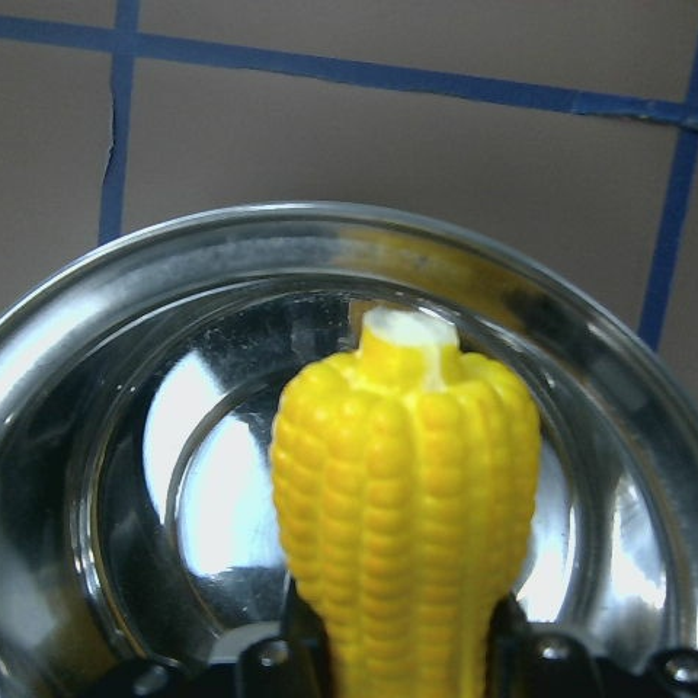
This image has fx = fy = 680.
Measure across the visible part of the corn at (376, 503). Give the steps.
Physical size ≈ 4.6 cm
Opposite edges: (275, 503), (532, 503)
Apparent size = 532 − 275 = 257 px
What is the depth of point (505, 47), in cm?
27.9
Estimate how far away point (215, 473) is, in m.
0.27
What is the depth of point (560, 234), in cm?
28.8
